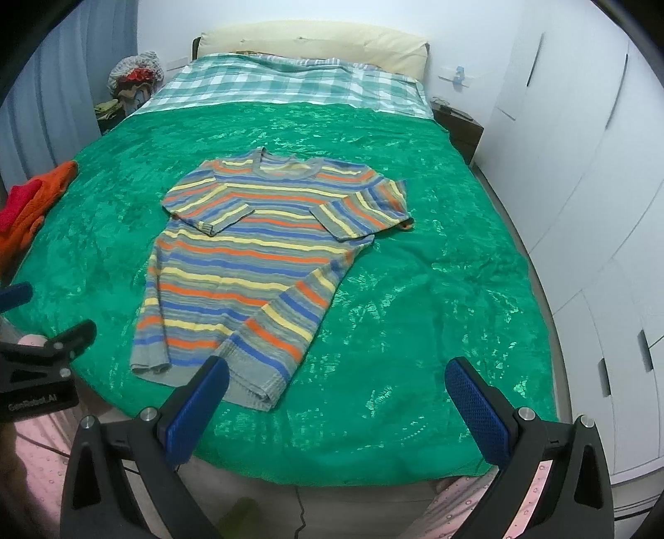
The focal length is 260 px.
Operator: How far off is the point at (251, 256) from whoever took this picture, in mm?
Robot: 357 mm
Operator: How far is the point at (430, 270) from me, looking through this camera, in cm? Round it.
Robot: 38 cm
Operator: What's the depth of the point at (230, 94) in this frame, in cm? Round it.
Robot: 102 cm
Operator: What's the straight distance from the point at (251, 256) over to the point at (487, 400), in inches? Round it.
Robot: 14 in
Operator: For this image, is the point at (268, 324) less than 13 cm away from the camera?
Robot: No
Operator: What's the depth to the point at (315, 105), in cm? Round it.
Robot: 93 cm
